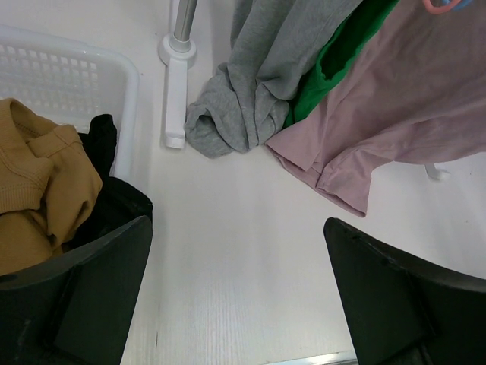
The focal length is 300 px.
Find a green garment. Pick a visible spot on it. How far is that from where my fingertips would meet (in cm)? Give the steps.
Where the fingertips would meet: at (240, 223), depth ≈ 14.9 cm
Green garment: at (339, 52), depth ≈ 34.7 cm
Ahead = object depth - fingertip depth = 34.7 - 14.9 = 19.8 cm
Right of the fingertips ≈ 11.5 cm
Down from the fingertips ≈ -17.6 cm
Straight-line distance = sqrt(ahead^2 + right^2 + down^2) = sqrt(19.8^2 + 11.5^2 + (-17.6)^2) = 28.9 cm
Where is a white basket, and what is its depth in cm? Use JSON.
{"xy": [71, 81], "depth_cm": 36.4}
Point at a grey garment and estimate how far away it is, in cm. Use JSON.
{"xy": [279, 36], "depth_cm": 40.9}
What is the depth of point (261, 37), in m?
0.434
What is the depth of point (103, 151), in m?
0.316
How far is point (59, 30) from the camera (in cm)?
45.5
